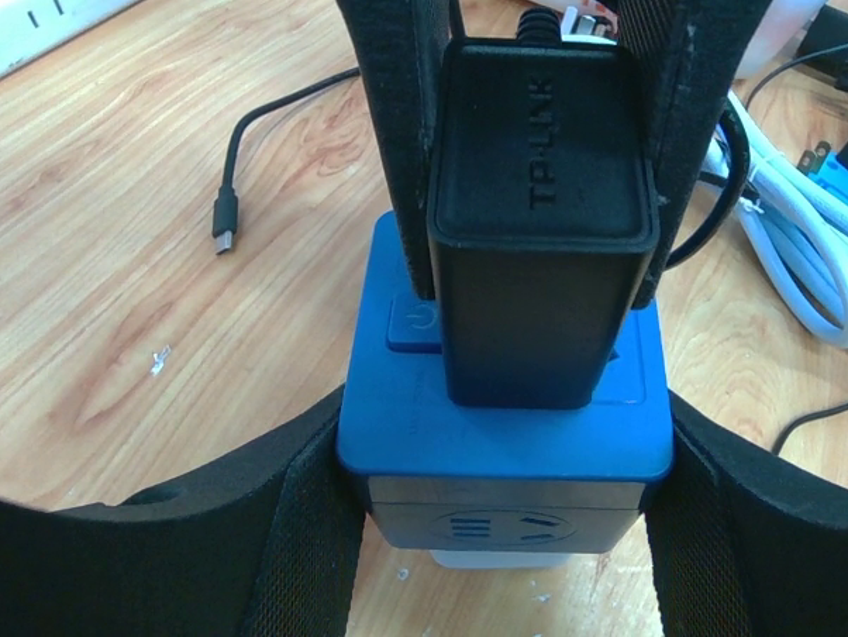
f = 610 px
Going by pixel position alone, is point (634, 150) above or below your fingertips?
above
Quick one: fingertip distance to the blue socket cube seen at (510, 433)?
roughly 4.7 cm
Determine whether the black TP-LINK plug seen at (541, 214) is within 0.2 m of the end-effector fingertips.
yep
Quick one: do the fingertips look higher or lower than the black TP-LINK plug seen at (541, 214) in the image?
lower
